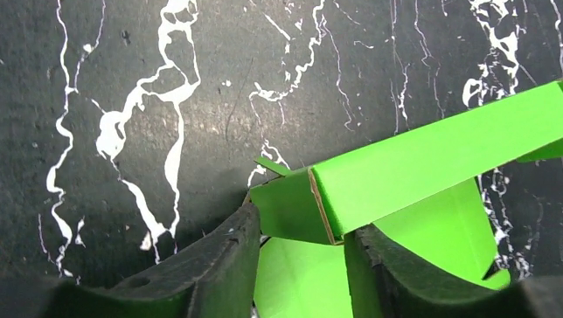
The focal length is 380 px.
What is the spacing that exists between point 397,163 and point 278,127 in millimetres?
85

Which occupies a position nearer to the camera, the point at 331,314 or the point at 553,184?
the point at 331,314

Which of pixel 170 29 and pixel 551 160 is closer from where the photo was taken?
pixel 170 29

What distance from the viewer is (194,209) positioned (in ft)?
0.59

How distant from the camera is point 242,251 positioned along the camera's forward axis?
0.11 metres

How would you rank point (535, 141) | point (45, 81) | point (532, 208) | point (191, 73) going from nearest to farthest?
point (535, 141), point (45, 81), point (191, 73), point (532, 208)

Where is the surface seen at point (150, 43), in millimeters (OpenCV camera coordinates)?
(-59, -53, 177)

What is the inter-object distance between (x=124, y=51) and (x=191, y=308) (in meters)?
0.14

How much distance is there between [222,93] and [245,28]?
1.41 inches

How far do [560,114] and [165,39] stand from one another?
0.17 m

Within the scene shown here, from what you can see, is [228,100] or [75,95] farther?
[228,100]

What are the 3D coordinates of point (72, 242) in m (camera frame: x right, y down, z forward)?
(-0.086, 0.035, 0.161)

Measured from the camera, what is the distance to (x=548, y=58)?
274 mm

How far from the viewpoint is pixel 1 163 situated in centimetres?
15.5

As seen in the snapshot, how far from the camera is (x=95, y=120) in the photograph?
0.17 meters

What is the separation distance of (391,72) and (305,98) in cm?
6.0

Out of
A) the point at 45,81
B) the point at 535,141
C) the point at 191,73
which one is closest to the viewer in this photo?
the point at 535,141

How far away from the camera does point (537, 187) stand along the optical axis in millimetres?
261

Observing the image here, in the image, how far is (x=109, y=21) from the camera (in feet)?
0.56

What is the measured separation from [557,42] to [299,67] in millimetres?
222

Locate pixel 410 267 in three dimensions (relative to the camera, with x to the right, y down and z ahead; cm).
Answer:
(2.9, 2.5, 8.3)

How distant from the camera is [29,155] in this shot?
0.518ft

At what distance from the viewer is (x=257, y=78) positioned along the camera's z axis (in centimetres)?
19.4
